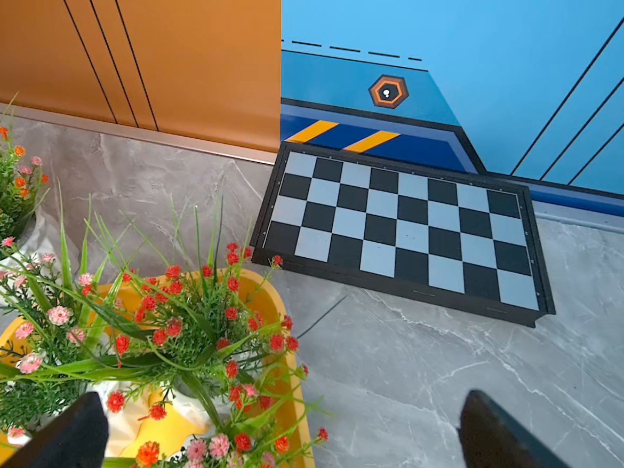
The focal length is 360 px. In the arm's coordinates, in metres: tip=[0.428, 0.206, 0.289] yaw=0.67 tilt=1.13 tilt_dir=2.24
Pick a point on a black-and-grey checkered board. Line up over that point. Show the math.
Black-and-grey checkered board: at (401, 231)
Spot straight below the gripper: (283, 462)
Offset right in the image ~ 0.133 m
Offset up in the image ~ 0.215 m
Image right, in the arm's axes = (cos(yaw), sin(yaw)) = (cos(0.67), sin(0.67)) = (0.784, 0.621)
Image up, in the arm's axes = (-sin(yaw), cos(yaw)) = (-0.621, 0.784)
Move = offset right * image right + offset up * image up = 0.133 * (0.784, 0.621) + 0.215 * (-0.621, 0.784) = (-0.029, 0.251) m
New position = tip + move = (0.428, 0.206) + (-0.029, 0.251) = (0.399, 0.457) m
Length of the move = sqrt((-0.029)**2 + 0.251**2) = 0.253 m
Lined up already (within 0.02 m)? 0.253 >= 0.02, so no
